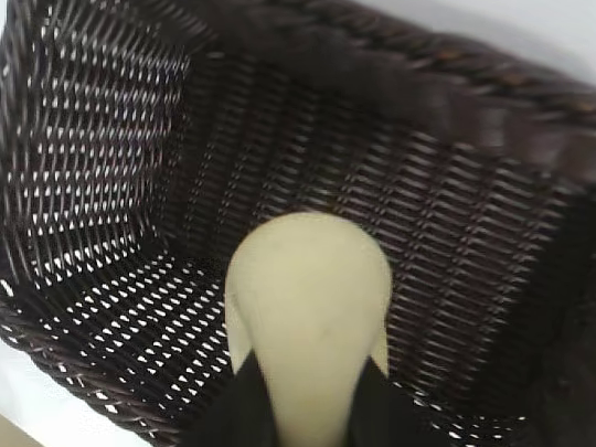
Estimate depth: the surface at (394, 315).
27.8 cm
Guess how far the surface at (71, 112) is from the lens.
24.6 cm
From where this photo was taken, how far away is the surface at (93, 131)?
26.2 cm
